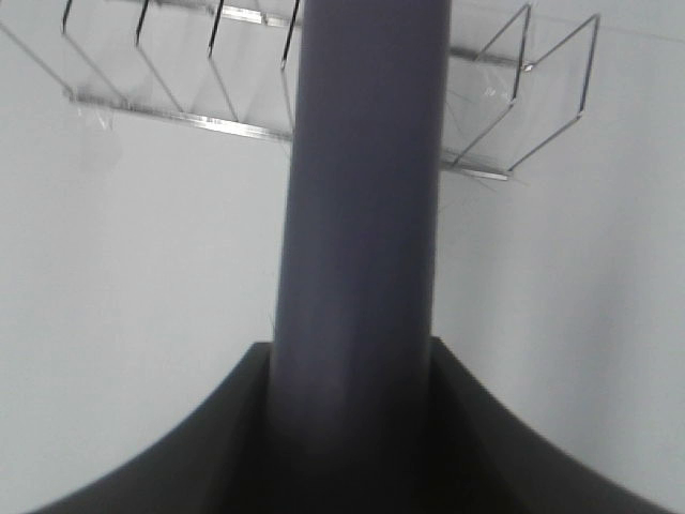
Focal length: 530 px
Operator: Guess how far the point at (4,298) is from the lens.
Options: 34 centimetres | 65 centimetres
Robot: 34 centimetres
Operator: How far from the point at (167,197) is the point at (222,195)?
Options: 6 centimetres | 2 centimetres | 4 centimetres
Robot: 4 centimetres
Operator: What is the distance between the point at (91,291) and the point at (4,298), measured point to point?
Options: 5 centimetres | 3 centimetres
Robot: 5 centimetres
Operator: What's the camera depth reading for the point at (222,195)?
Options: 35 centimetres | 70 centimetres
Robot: 35 centimetres
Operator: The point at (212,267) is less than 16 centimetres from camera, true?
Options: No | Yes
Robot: No
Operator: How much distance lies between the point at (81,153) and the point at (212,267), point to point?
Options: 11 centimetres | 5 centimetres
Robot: 11 centimetres
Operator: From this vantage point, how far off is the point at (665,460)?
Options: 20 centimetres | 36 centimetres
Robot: 36 centimetres
